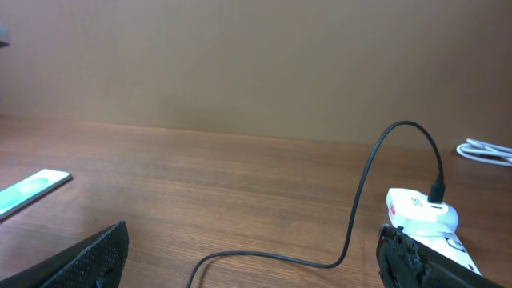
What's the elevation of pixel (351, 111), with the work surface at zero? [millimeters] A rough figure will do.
Its height is 79 mm.
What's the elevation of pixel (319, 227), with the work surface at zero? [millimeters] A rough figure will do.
It's 0 mm up.
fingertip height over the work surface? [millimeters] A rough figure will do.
The tips are 187 mm up.
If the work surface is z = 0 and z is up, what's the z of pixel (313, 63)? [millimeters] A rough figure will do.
It's 179 mm up.
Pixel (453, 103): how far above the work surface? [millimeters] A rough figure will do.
Its height is 110 mm.
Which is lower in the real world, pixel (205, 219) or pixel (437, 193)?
Pixel (205, 219) is lower.
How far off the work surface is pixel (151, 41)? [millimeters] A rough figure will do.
It's 219 mm up.
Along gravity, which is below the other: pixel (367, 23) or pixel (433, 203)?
Pixel (433, 203) is lower.
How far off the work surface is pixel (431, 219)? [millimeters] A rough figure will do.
Its height is 52 mm.
